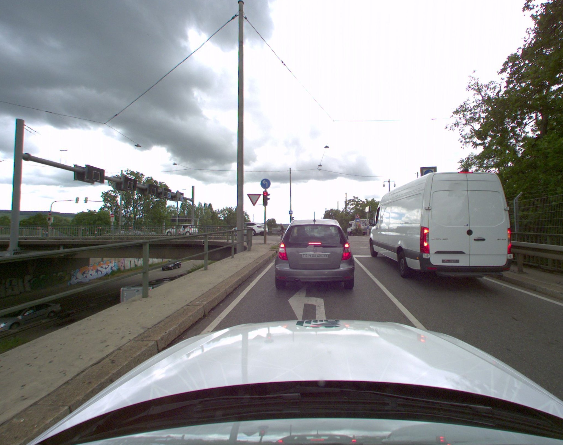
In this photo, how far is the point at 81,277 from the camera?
42.9 m

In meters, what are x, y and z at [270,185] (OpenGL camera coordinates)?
(-0.53, 2.21, -16.27)

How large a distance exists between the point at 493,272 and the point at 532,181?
799 cm

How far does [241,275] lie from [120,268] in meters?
53.0

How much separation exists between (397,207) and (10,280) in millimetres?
42652

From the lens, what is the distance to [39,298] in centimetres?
3395

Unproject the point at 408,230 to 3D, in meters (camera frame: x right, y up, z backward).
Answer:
(3.22, -0.20, -6.33)

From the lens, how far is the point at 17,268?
34447 mm

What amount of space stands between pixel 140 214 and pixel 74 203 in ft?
104

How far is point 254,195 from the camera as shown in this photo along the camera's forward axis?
1604cm

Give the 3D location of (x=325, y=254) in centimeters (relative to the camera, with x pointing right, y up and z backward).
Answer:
(99, -70, -575)

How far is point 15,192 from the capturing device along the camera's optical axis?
1935 centimetres

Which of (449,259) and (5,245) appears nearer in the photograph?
(449,259)

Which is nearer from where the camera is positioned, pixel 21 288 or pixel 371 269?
pixel 371 269

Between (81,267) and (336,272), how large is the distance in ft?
158

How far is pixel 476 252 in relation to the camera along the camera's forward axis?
4.95m

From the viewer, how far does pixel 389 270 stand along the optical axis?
7726 mm

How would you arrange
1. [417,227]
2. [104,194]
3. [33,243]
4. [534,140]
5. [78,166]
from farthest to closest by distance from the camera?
[104,194], [78,166], [33,243], [534,140], [417,227]

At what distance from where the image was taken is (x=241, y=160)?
1257 cm

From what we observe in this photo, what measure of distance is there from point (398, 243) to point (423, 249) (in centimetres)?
179

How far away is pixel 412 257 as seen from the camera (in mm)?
6029

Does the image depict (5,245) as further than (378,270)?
Yes

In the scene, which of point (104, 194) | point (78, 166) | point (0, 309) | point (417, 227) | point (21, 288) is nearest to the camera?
point (417, 227)
